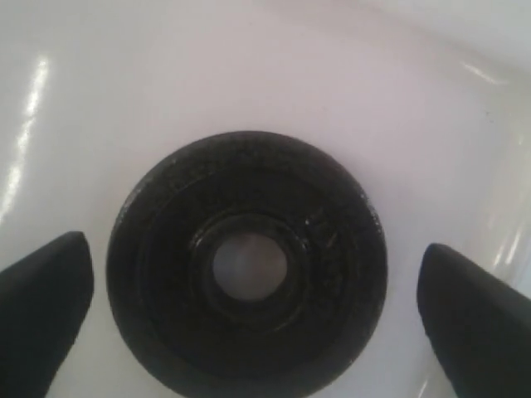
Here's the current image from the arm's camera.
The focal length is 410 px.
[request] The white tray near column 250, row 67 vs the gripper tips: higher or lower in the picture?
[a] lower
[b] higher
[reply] [b]
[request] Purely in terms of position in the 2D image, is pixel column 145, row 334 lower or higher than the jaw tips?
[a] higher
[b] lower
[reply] [b]
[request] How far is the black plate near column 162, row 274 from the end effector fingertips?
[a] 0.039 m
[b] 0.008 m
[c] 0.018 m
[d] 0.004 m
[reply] [a]
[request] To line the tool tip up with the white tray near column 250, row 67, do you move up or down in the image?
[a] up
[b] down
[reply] [a]
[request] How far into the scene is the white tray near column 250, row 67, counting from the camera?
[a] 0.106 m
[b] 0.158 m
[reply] [b]
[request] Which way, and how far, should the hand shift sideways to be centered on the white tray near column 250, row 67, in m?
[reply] Left 0.004 m
